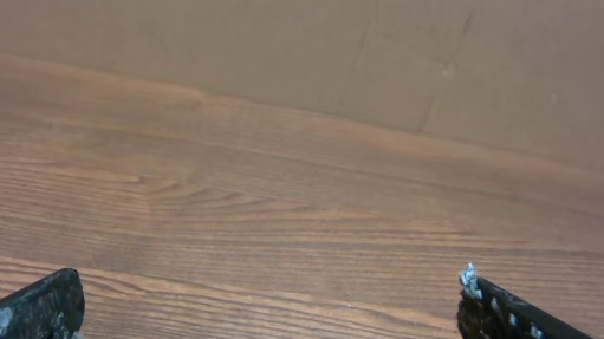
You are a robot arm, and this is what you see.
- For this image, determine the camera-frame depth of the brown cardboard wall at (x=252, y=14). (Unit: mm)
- 548 mm
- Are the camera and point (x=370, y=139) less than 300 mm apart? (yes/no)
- no
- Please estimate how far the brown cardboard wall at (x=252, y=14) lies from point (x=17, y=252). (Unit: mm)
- 421 mm
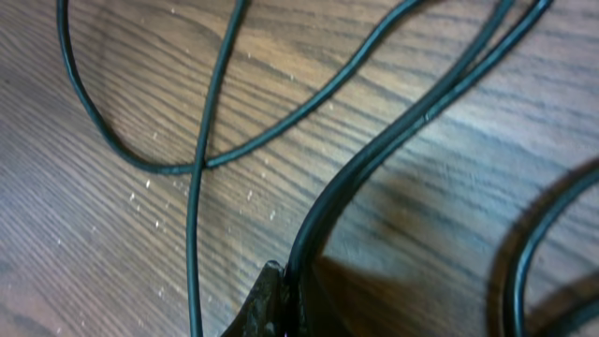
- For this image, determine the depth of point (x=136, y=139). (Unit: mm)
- 148 mm
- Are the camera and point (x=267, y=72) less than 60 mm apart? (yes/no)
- no
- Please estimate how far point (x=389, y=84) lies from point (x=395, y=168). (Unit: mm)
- 32 mm
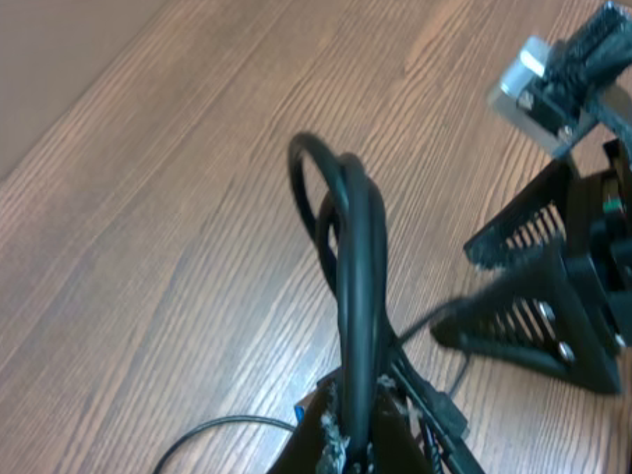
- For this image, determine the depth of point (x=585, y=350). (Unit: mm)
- 168 mm
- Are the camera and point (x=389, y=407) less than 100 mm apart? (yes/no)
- yes
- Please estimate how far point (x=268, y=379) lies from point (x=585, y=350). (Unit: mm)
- 333 mm
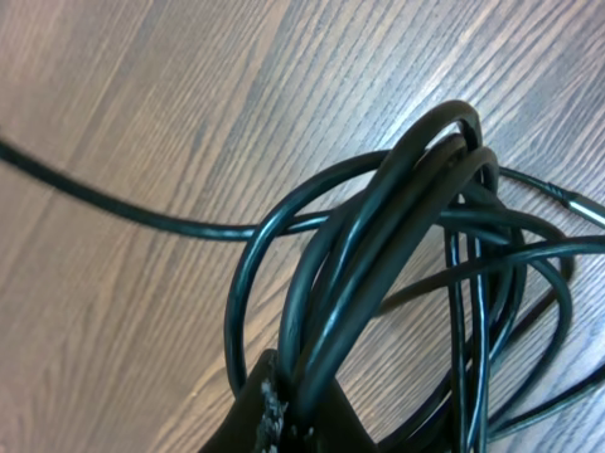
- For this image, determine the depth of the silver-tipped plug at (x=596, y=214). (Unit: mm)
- 230 mm
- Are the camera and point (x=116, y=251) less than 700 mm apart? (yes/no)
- yes
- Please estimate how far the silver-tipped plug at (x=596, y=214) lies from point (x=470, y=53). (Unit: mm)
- 119 mm
